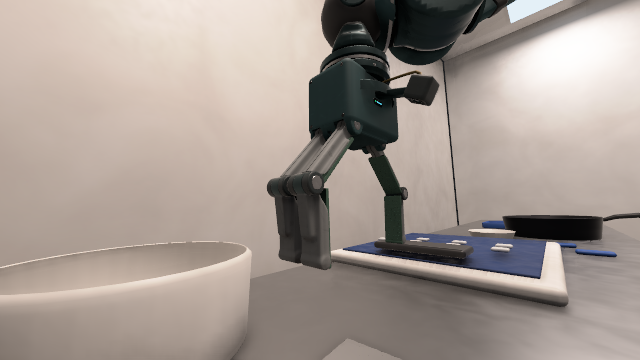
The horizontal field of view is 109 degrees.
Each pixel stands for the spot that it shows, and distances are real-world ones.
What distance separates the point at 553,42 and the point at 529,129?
89.0 cm

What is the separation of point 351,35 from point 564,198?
3064 millimetres

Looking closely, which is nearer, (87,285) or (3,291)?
(3,291)

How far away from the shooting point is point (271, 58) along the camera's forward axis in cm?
108.7

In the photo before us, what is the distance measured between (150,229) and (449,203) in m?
2.886

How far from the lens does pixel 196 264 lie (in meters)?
0.415

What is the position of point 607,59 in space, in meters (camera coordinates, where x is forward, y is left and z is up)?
(2.095, -2.616, 1.096)

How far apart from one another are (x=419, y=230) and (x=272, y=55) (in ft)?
5.929

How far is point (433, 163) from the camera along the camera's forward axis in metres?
2.482

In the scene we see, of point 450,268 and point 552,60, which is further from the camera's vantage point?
point 552,60

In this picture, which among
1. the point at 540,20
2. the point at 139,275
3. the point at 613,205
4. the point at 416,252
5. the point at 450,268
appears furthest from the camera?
the point at 540,20

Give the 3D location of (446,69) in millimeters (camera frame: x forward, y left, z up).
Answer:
(3071, -1687, 1474)

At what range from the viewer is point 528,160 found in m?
2.431

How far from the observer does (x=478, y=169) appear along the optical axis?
2.742m

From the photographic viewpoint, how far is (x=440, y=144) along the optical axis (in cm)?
271.2

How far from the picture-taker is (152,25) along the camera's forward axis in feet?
2.481

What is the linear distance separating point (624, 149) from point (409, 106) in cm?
185.1

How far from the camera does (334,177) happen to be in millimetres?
1319

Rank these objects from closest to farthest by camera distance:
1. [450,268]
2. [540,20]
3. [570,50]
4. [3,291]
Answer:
[3,291], [450,268], [570,50], [540,20]

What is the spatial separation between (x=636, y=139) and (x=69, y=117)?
3.608 m

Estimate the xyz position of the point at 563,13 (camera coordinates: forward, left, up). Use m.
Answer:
(2.316, -2.450, 1.675)

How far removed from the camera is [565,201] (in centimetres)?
222.3

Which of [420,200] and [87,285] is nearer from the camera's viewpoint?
[87,285]
